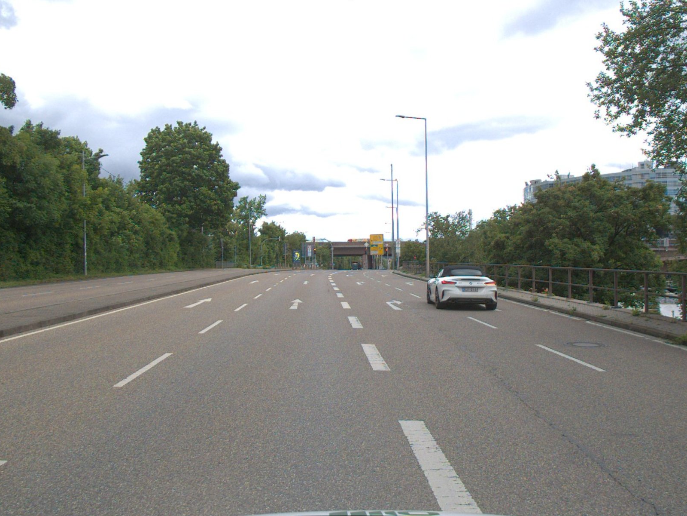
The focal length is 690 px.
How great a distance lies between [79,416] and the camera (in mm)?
6766

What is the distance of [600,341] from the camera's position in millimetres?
13330

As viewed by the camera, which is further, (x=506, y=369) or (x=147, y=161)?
(x=147, y=161)

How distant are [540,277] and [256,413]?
2584 centimetres

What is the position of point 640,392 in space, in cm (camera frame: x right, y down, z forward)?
(352, 151, 820)

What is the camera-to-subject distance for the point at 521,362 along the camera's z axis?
10613mm

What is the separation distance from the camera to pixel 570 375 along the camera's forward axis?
945cm

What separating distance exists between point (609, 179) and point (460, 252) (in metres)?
19.1

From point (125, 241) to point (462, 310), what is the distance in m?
42.3

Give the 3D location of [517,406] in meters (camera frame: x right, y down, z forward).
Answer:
(1.85, 1.51, 7.38)

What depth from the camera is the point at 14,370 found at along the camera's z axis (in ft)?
31.4

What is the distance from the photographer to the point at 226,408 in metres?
7.14

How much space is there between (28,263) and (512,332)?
31.3 meters

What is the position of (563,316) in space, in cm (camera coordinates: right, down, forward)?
(607, 153, 1909)

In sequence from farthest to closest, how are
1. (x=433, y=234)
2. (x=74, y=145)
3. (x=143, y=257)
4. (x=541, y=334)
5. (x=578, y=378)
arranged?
(x=143, y=257) > (x=433, y=234) > (x=74, y=145) > (x=541, y=334) > (x=578, y=378)

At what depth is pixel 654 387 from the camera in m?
8.46

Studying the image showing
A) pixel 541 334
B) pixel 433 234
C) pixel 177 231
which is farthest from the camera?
pixel 177 231

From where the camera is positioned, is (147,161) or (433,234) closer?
(433,234)

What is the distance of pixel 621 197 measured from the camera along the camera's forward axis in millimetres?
29950

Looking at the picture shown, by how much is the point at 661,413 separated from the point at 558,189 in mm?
25044

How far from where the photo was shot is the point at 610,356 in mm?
11247

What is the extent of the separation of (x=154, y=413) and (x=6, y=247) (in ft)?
106

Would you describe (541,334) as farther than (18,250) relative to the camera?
No
